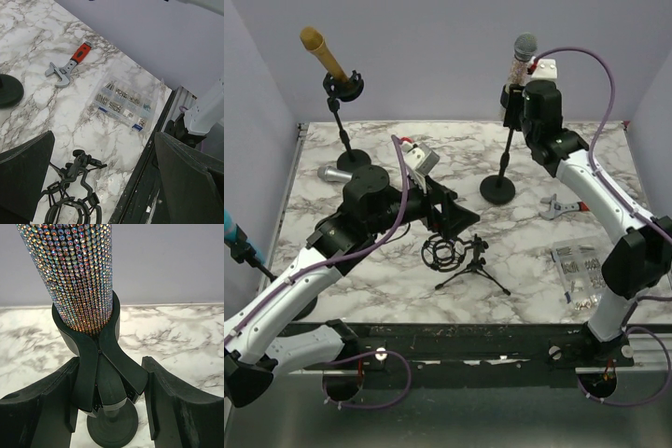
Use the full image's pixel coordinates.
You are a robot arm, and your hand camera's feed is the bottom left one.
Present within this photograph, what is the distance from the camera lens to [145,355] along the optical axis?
18.06 inches

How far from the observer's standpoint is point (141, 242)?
0.358 m

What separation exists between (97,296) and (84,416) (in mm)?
62

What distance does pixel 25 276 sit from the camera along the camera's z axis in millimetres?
456

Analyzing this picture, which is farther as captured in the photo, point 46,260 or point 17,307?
point 17,307

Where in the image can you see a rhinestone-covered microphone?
[78,275]

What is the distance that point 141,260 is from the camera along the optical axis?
1.304ft

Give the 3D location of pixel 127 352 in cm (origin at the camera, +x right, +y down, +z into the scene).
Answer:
(3.9, 4.1, 46.7)

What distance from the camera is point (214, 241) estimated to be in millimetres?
347

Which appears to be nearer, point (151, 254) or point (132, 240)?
point (132, 240)

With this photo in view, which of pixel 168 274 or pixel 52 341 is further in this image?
pixel 52 341

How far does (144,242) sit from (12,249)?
271mm

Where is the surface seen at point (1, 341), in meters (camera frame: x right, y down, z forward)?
(-0.306, 0.015, 0.516)

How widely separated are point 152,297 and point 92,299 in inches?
17.18

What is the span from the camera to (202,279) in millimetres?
440

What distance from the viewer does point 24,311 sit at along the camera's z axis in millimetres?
554

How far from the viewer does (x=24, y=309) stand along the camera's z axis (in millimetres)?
556

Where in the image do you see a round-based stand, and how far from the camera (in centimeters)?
[112,427], 37.5 centimeters

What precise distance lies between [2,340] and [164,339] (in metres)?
0.441
